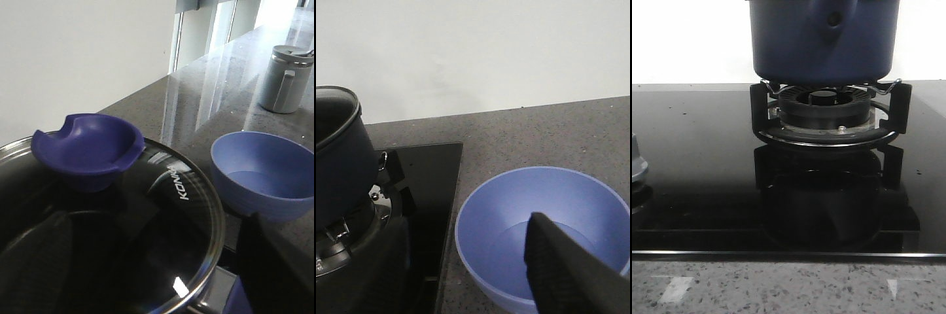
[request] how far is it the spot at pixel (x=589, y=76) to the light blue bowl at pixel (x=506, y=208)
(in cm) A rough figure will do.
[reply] 33
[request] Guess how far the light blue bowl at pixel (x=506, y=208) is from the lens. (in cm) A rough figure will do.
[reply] 36
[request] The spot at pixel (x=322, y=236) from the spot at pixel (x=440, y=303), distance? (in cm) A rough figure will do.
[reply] 14
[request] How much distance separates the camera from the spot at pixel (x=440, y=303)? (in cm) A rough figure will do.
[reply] 31
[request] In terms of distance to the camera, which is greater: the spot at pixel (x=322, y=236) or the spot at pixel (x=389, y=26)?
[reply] spot at pixel (x=389, y=26)
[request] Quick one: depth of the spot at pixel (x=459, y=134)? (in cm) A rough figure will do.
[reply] 55
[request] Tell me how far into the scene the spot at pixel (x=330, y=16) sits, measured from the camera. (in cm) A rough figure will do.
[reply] 52
